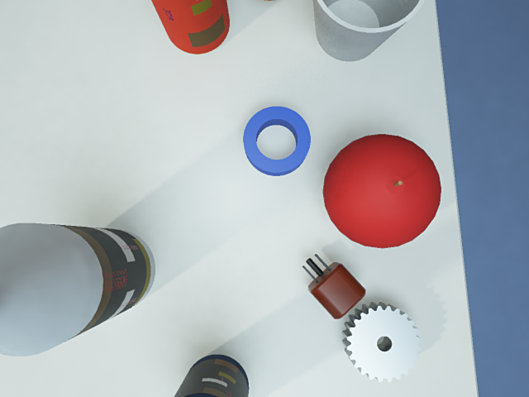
In the actual world, the plug at (335, 288) is how far from the gear at (389, 349)?
A. 0.063 meters
B. 0.094 meters
A. 0.063 meters
In the actual world, the surface at (198, 346) is how far from the surface at (91, 288)?
A. 0.105 meters
B. 0.217 meters
C. 0.151 meters
C. 0.151 meters
In the actual world, the surface at (122, 266) is how far from the surface at (116, 288)? Give it in metres.
0.017 meters.
In the actual world, the surface at (438, 217) is how far from the surface at (371, 369)?
A. 0.203 meters
B. 0.130 meters
B. 0.130 meters
So how far away from us is the surface at (91, 288) in this picture?
A. 0.125 meters
B. 0.226 meters
C. 0.069 meters
B. 0.226 meters
What distance separates the gear at (389, 349) from the camera?
A. 0.333 meters
B. 0.161 meters
A. 0.333 meters
Is the plug at (335, 288) or the surface at (116, 288) the nearer one?
A. the plug at (335, 288)
B. the surface at (116, 288)
B. the surface at (116, 288)
Give me the range from the camera to the surface at (334, 145).
A. 0.202 meters
B. 0.110 meters
C. 0.370 meters
C. 0.370 meters
